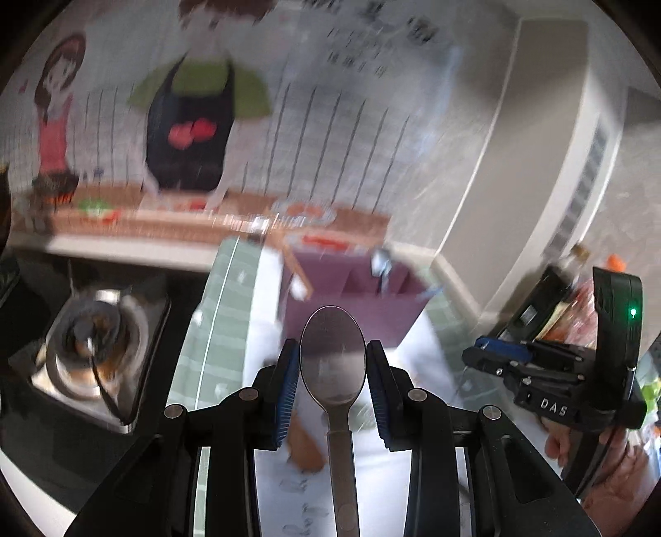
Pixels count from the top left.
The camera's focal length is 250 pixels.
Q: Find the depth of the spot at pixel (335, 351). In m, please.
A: 0.119 meters
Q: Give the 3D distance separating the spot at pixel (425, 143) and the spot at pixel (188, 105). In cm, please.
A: 41.5 centimeters
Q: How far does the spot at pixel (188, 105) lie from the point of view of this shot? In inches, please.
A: 11.3 inches
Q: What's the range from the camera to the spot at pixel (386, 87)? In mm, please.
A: 320 millimeters
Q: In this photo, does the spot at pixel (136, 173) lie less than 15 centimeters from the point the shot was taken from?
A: No
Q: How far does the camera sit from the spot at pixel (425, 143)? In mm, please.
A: 390 millimeters
